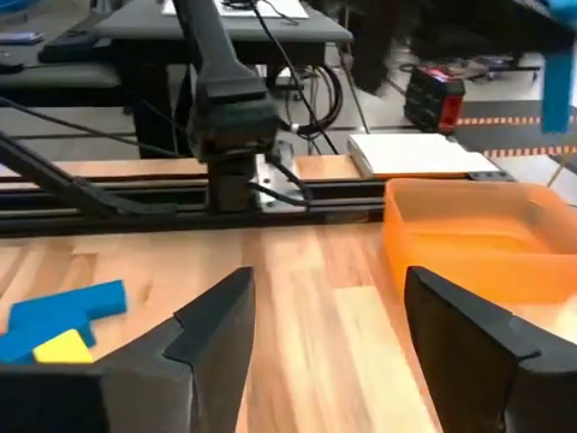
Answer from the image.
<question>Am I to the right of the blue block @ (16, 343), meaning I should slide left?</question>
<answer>yes</answer>
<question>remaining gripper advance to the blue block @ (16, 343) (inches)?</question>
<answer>5.5 in</answer>
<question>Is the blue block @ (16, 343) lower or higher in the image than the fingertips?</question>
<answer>lower</answer>
